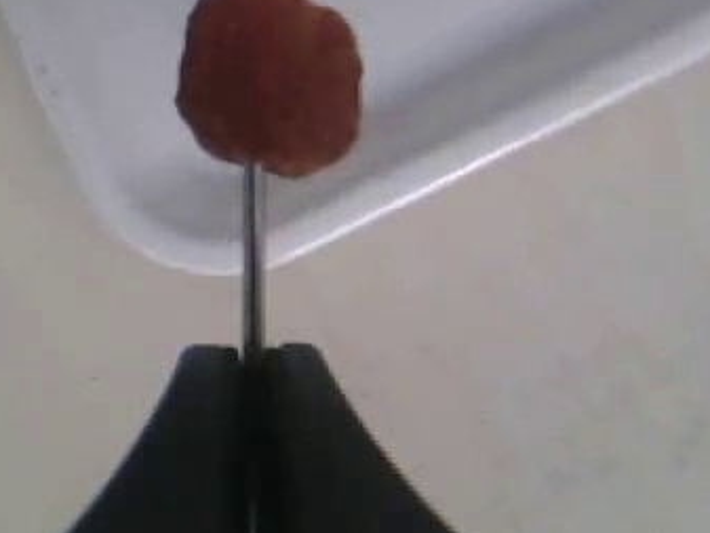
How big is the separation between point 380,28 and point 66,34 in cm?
6.3

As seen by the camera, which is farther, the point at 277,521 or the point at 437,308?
the point at 437,308

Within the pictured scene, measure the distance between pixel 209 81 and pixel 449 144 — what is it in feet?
0.268

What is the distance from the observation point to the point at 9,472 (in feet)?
0.653

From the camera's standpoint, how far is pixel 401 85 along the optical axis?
0.188 metres

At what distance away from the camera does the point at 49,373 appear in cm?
19.8

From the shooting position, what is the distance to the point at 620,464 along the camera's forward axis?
0.181 m

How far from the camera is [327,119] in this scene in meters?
0.107

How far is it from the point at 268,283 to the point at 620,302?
60mm

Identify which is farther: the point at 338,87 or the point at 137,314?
the point at 137,314

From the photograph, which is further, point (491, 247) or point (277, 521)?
point (491, 247)

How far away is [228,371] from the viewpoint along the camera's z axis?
109 millimetres

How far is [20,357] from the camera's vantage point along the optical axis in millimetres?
200

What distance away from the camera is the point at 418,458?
186 millimetres

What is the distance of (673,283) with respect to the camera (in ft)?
0.592

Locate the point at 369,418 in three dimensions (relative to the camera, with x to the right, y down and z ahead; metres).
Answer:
(0.002, 0.026, 0.188)

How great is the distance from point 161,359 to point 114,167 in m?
0.037

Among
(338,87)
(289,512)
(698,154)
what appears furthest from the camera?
(698,154)

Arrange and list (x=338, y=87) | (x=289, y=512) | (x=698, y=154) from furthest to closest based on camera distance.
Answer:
(x=698, y=154) → (x=338, y=87) → (x=289, y=512)

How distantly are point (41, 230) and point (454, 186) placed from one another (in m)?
0.081

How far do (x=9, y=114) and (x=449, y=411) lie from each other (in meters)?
0.103

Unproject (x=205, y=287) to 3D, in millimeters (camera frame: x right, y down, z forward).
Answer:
(-28, 4, 194)

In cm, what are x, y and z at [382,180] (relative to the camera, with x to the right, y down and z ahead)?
(0.5, -1.5, 18.1)
